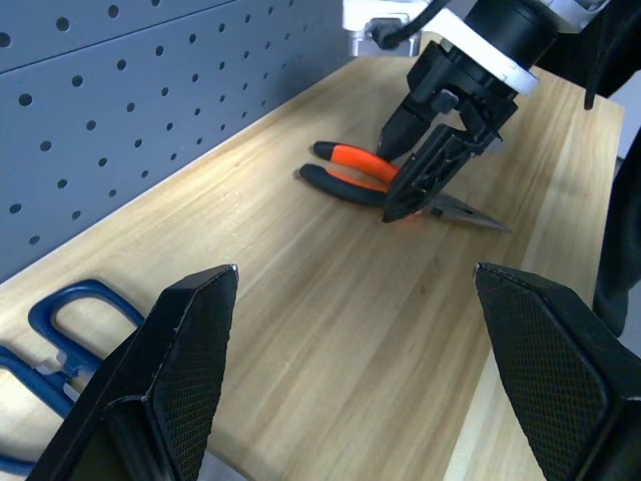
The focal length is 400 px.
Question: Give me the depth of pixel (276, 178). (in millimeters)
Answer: It's about 297 mm away.

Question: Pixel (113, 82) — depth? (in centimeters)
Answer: Roughly 21.0 cm from the viewpoint.

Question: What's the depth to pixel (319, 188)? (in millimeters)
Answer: It's 292 mm away.

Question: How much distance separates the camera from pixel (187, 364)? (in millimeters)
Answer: I'd say 69 mm.

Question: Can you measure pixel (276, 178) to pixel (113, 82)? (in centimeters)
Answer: My estimate is 12.4 cm.

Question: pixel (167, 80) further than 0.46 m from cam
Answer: No

